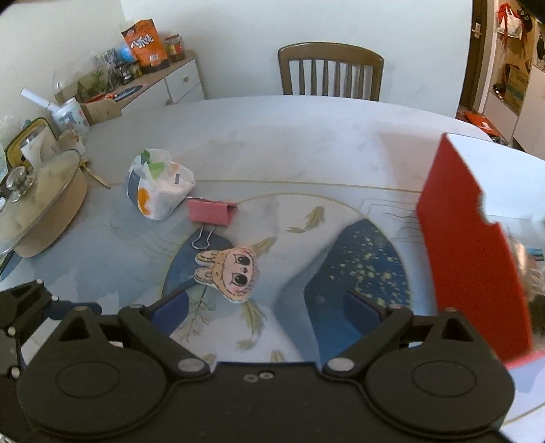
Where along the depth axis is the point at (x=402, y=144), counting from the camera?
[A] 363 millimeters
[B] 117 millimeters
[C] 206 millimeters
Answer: A
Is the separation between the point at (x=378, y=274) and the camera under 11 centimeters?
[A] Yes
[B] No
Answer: B
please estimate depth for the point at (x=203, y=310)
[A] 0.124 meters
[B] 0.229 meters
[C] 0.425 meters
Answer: B
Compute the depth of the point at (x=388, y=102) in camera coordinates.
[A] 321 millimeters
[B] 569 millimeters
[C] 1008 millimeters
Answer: C
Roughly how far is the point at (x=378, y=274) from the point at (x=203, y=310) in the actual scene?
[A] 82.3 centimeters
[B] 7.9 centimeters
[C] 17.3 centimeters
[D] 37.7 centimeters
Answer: C
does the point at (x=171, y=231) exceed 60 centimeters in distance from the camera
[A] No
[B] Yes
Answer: A
